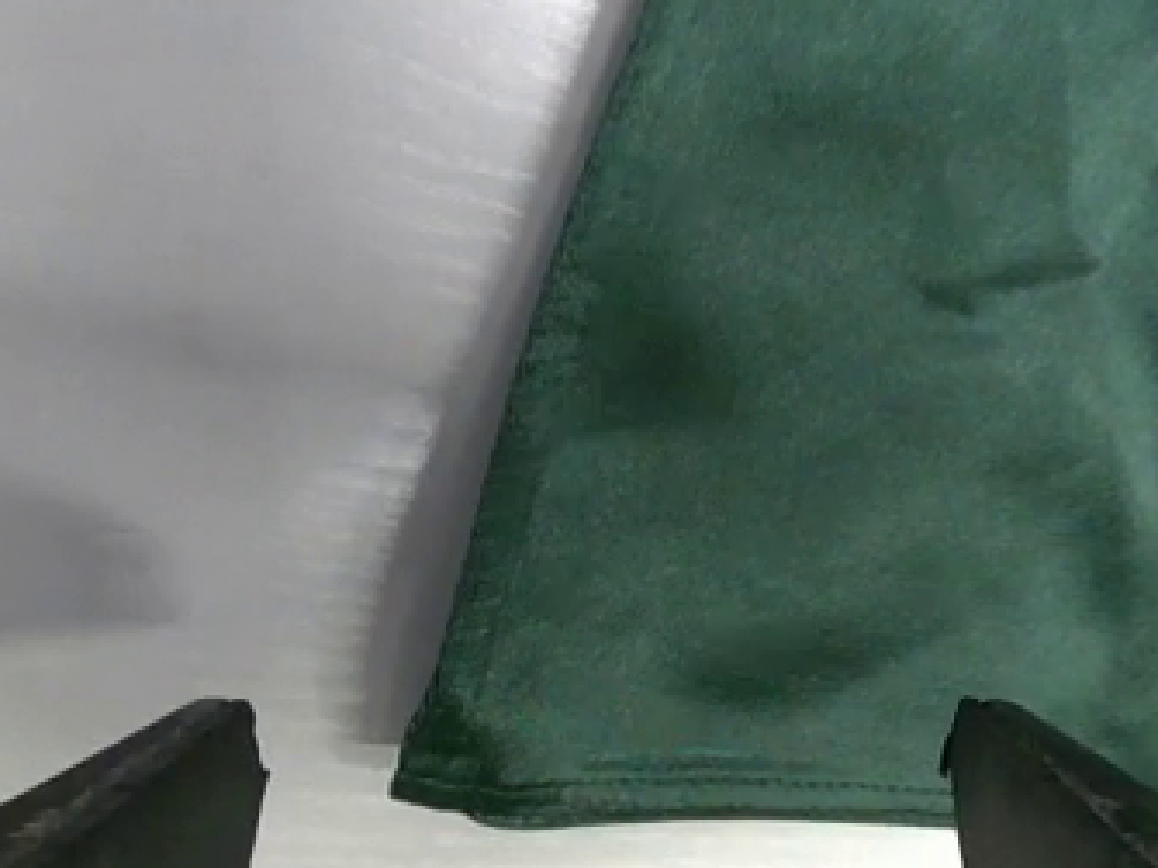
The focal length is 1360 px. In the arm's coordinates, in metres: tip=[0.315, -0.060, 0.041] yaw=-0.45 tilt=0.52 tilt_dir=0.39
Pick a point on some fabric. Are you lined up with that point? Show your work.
Fabric: pixel (1149, 285)
Where the gripper would land: (524, 597)
Gap right in the image ~ 0.093 m
Gap up in the image ~ 0.030 m
Image right, in the arm's axes = (cos(yaw), sin(yaw)) = (cos(-0.45), sin(-0.45)) = (0.900, -0.435)
Image up, in the arm's axes = (-sin(yaw), cos(yaw)) = (0.435, 0.900)
Move = gap right * image right + gap up * image up = 0.093 * (0.900, -0.435) + 0.030 * (0.435, 0.900) = (0.097, -0.013) m
Target = tip + move = (0.315, -0.060) + (0.097, -0.013) = (0.412, -0.073) m
Distance to move = sqrt(0.097**2 + (-0.013)**2) = 0.098 m
Lined up (within 0.02 m)? 0.098 >= 0.02, so no
